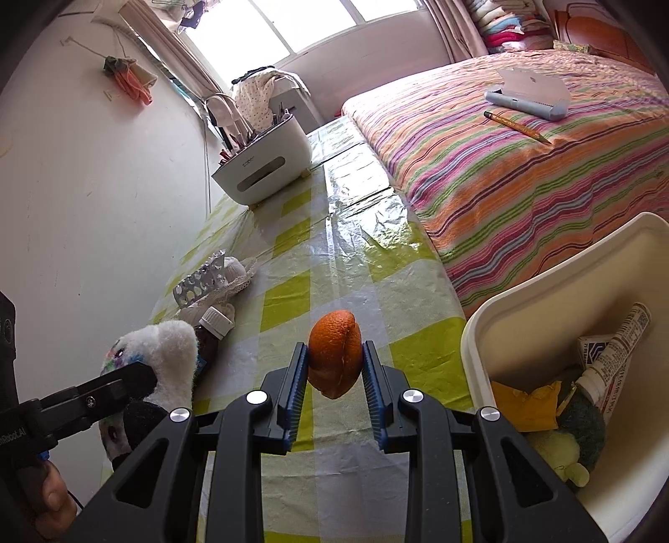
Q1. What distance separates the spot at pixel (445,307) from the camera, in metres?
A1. It's about 0.150 m away.

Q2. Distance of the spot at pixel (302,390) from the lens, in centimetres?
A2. I'd estimate 9.6 cm.

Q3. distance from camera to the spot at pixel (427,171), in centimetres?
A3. I'd estimate 28.3 cm.

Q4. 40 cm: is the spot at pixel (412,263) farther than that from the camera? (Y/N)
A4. N

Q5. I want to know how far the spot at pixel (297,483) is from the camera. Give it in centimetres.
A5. 11.7 cm, roughly.

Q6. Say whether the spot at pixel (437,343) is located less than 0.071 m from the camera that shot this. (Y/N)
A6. N

